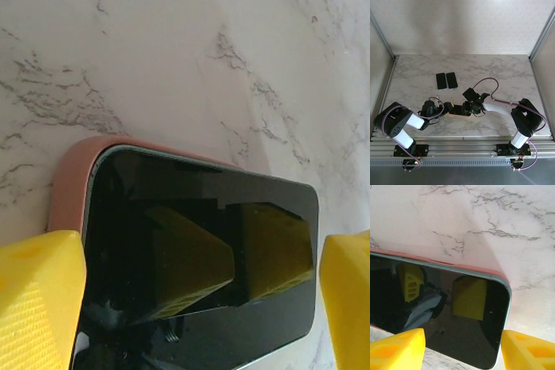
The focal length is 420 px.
Check: the case at <69, 184> lies to the left of the end effector? Answer yes or no.
Answer: Yes
Depth estimate for the phone at <211, 234>, please.
Answer: 14.2 cm
Camera distance of the case at <69, 184>?
Answer: 10.2 cm
How far to the left or right of where the gripper is pointing is the phone at <211, 234>?
Answer: Right 0.3 cm
